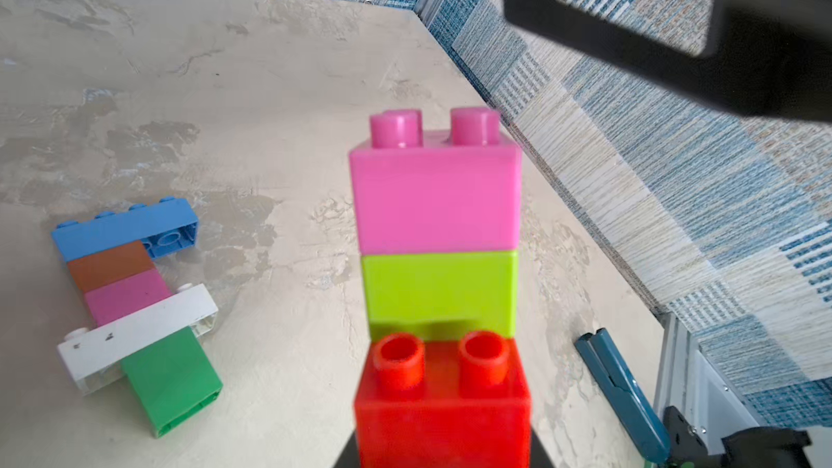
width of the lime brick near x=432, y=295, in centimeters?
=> Probably around 1.8 centimeters.
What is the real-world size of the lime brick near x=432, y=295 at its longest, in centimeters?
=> Best guess, 3.1 centimeters.
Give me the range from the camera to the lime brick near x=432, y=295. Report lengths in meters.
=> Approximately 0.071 meters.
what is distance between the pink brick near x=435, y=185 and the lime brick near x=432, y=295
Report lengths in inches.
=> ~0.8 inches
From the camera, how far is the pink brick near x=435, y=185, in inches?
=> It's roughly 2.5 inches from the lens.
